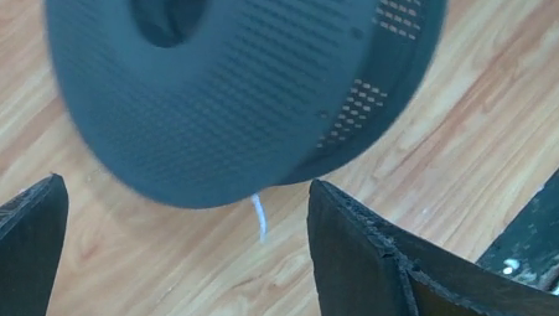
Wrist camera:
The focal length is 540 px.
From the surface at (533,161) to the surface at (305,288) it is 16 cm.
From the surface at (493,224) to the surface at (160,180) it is 21 cm.
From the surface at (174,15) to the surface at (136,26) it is 2 cm.
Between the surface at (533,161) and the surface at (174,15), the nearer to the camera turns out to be the surface at (174,15).
